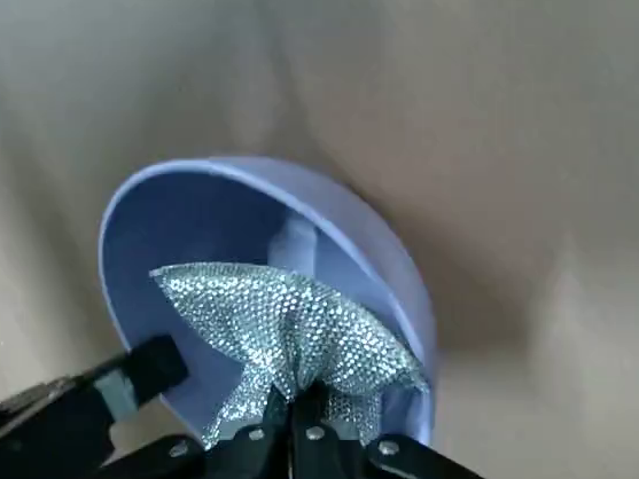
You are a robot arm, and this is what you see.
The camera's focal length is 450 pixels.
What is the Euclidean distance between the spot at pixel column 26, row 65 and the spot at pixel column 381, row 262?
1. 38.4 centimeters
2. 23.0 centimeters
2
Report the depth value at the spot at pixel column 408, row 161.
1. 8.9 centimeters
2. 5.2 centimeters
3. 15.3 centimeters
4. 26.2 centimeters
3
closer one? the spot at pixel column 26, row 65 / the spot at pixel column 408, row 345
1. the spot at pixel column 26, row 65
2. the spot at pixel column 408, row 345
2
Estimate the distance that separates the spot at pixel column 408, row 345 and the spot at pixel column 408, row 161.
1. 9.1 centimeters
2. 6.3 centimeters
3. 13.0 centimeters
2
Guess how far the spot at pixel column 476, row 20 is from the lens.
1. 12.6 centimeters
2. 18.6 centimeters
1
